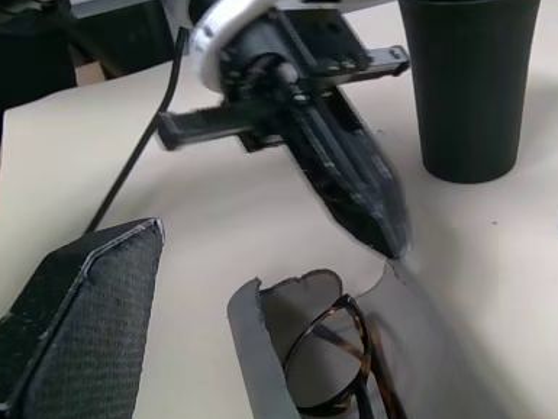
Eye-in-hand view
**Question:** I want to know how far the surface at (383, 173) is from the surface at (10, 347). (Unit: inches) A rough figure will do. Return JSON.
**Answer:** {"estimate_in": 7}

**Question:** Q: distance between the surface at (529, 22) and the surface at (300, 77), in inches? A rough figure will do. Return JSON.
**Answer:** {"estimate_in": 6}

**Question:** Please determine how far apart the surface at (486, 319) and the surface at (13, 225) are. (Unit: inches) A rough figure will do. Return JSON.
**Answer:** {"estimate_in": 12}

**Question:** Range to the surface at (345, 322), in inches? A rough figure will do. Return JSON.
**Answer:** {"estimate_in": 10}

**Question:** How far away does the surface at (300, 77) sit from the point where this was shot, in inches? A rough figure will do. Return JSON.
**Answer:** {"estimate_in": 8}

